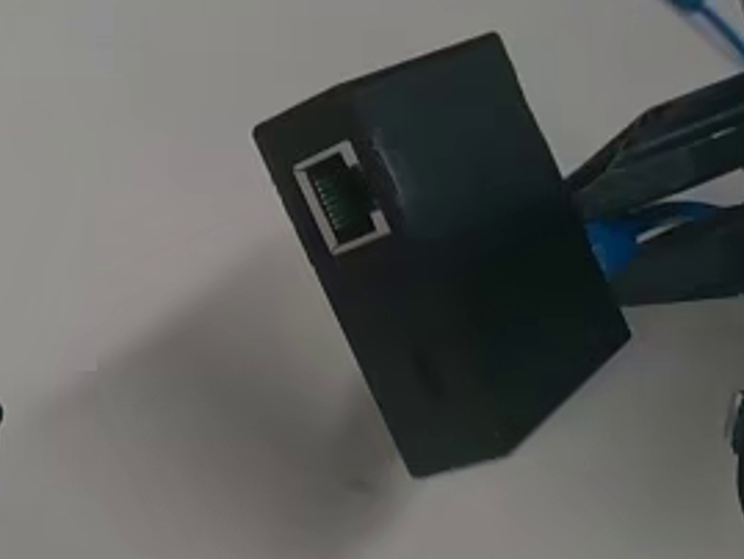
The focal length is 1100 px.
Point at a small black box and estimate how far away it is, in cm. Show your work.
Location: (424, 195)
Opposite edges: (371, 75), (530, 432)
Size in the image = √((530 - 371)² + (432 - 75)²) = 391 px
Physical size ≈ 5.7 cm
Depth = focal length · physical size / size in the image = 1100 · 5.7 / 391 = 16.0 cm
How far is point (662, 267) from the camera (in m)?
0.204
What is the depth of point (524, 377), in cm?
16.3
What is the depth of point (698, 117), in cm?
19.7
